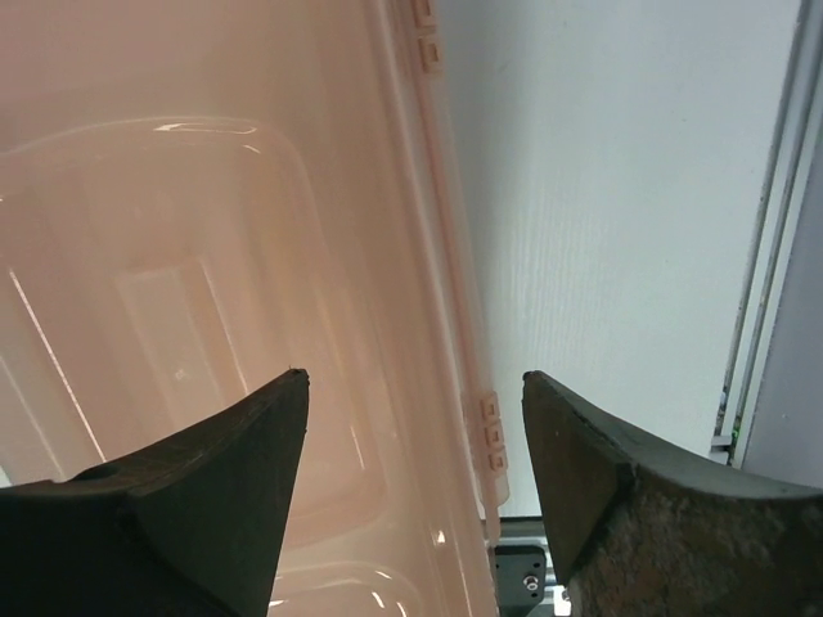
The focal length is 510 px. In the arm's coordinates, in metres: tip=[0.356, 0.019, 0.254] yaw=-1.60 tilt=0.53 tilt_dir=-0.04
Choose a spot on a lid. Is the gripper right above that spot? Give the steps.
Lid: at (229, 193)
Where the gripper would land: (416, 229)
Offset right in the picture ≈ -0.099 m
Offset up in the picture ≈ 0.039 m
Picture right, in the arm's axes = (cos(yaw), sin(yaw)) = (cos(-1.60), sin(-1.60)) = (-0.029, -1.000)
Picture up, in the arm's axes = (-sin(yaw), cos(yaw)) = (1.000, -0.029)
Move = offset right * picture right + offset up * picture up = -0.099 * (-0.029, -1.000) + 0.039 * (1.000, -0.029) = (0.042, 0.098) m
Target = tip + move = (0.356, 0.019) + (0.042, 0.098) = (0.398, 0.117) m
Distance to move = sqrt(0.042^2 + 0.098^2) = 0.107 m
Lined up (within 0.02 m)? 0.107 >= 0.02, so no
